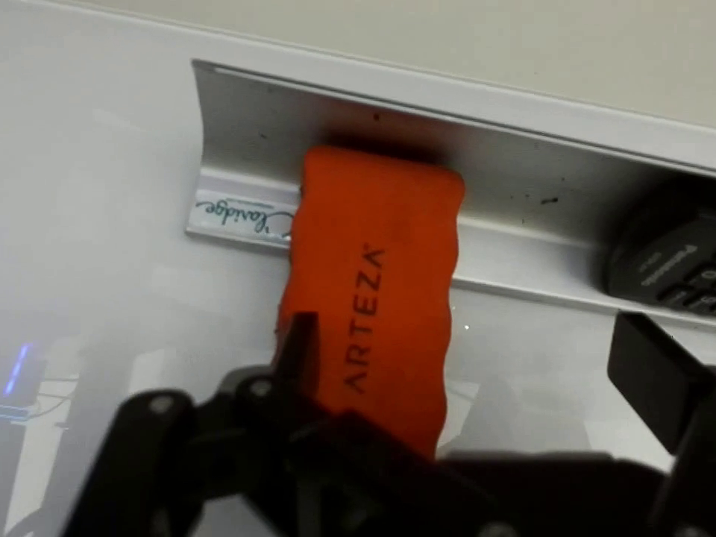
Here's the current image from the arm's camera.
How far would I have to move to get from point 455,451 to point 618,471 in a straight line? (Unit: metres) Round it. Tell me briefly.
As the crow flies, point 455,451 to point 618,471 is 0.11 m.

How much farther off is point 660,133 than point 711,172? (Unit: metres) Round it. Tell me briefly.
The difference in camera distance, point 660,133 minus point 711,172, is 0.09 m.

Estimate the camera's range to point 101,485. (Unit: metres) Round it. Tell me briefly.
Seen from the camera, point 101,485 lies at a depth of 0.09 m.

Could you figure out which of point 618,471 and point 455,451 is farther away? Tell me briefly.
Measured from the camera, the farther of point 618,471 and point 455,451 is point 455,451.

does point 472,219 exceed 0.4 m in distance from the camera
no

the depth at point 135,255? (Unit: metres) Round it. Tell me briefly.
From where the picture was taken, point 135,255 is about 0.20 m away.

